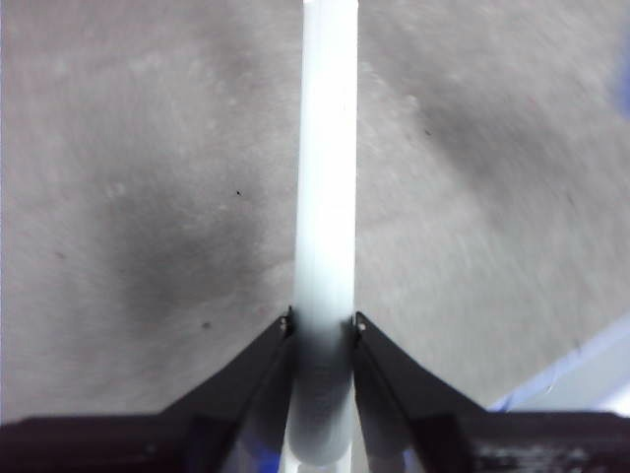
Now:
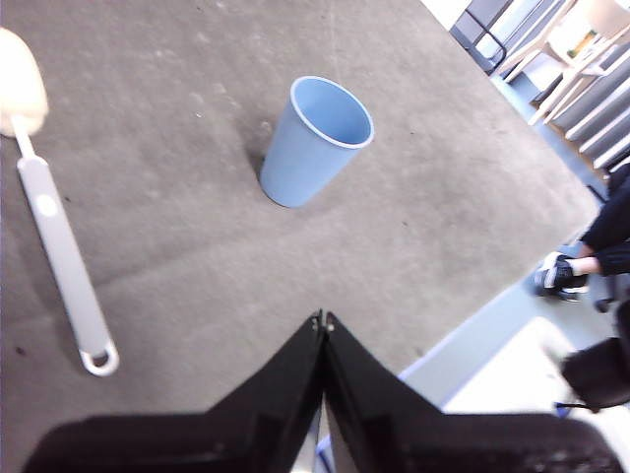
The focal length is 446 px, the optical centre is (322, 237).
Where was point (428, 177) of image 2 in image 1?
[601, 141]
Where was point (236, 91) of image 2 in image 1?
[382, 66]
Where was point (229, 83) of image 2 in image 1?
[375, 59]
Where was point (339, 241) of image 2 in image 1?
[488, 223]
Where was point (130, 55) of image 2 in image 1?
[282, 45]
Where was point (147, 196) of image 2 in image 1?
hidden
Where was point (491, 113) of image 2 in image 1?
out of view
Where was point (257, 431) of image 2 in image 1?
on the gripper
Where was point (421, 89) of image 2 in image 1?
[597, 31]
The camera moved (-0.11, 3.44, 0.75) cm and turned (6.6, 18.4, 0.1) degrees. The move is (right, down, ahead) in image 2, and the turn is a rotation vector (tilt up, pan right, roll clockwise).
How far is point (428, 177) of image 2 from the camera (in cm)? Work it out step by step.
Match in image 1: (601, 141)
Lens distortion: small
Without the rotation = (601, 141) rotated by (-6.6, -18.4, -0.1) degrees = (427, 202)
Shift in y = 202 - 177 = 25 px
Pixels from centre = 202 - 237 = -35 px
Depth = (focal length * move down - pixels from centre * move ahead) / shift = (446 * 3.44 - (-35) * 0.75) / 25 = (1534.24 - (-26.25)) / 25 = 1560.49 / 25 = 62.4 cm
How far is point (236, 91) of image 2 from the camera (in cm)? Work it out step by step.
Match in image 1: (382, 66)
Lens distortion: small
Without the rotation = (382, 66) rotated by (-6.6, -18.4, -0.1) degrees = (237, 122)
Shift in y = 122 - 91 = 31 px
Pixels from centre = 122 - 237 = -115 px
Depth = (focal length * move down - pixels from centre * move ahead) / shift = (446 * 3.44 - (-115) * 0.75) / 31 = (1534.24 - (-86.25)) / 31 = 1620.49 / 31 = 52.3 cm
